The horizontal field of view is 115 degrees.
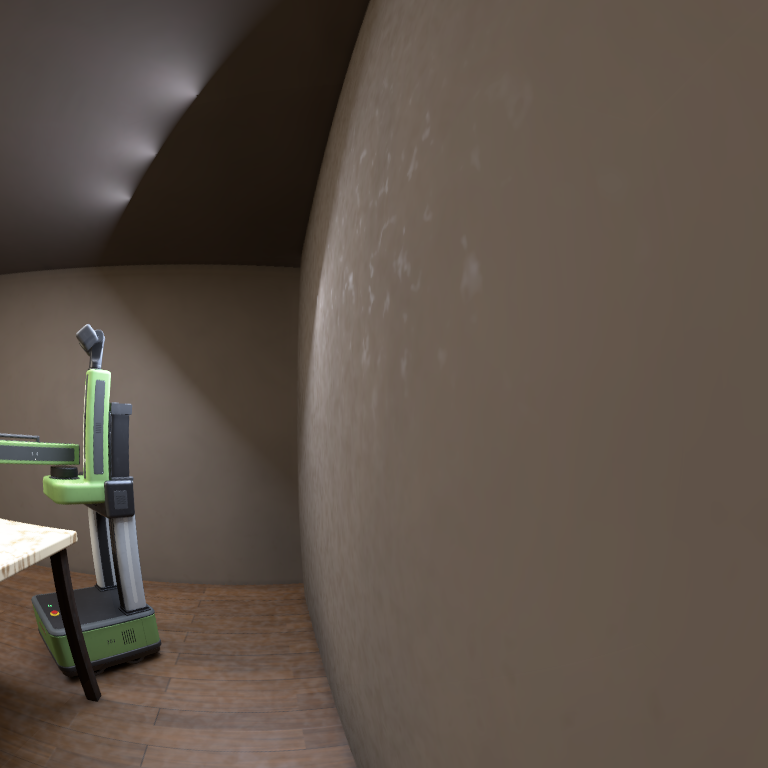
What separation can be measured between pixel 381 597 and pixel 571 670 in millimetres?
444

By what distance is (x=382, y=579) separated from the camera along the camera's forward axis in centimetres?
55.6

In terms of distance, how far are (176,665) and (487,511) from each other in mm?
1891

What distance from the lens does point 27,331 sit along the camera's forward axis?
216.3 cm

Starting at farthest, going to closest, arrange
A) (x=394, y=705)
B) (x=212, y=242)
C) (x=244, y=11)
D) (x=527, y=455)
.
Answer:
(x=212, y=242) > (x=244, y=11) > (x=394, y=705) > (x=527, y=455)

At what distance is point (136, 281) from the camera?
2512 millimetres

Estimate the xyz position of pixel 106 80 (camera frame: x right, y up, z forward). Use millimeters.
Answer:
(-1101, 1204, 885)

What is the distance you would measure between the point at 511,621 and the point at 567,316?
219 millimetres

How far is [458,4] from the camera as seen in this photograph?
29.2 cm

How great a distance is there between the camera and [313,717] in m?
1.06

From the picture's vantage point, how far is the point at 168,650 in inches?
54.45

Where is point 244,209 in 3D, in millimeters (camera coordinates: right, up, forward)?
(-838, 1048, 2033)

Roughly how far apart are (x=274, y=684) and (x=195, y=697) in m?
0.36

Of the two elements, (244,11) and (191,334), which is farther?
(191,334)

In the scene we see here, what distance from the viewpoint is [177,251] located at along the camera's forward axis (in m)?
2.42

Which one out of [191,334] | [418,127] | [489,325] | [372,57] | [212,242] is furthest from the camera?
[191,334]

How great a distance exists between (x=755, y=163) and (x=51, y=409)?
344.6cm

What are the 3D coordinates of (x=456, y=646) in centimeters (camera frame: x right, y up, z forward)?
(7.1, -25.8, 31.0)

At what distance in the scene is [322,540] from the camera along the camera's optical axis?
1273 millimetres

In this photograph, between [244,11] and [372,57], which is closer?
[372,57]

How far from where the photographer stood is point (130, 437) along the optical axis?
2.36 m

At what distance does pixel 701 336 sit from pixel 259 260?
2974 mm

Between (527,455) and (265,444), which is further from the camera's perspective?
(265,444)
